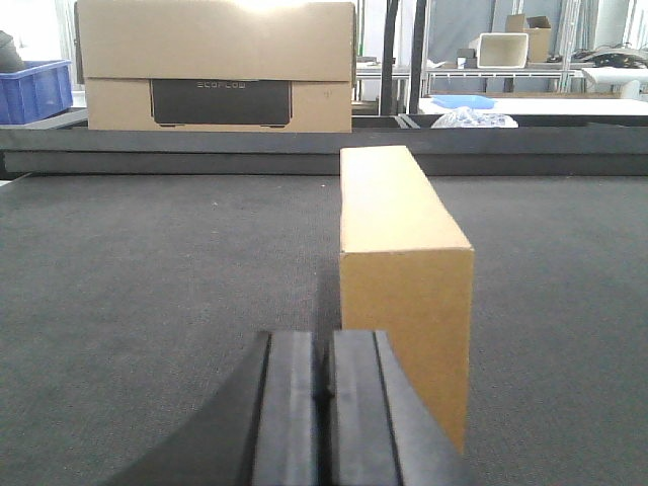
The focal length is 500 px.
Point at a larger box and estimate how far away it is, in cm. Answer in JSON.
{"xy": [172, 65], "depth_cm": 87.4}
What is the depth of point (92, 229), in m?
0.66
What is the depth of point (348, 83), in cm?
89.4
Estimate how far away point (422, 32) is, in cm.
167.1
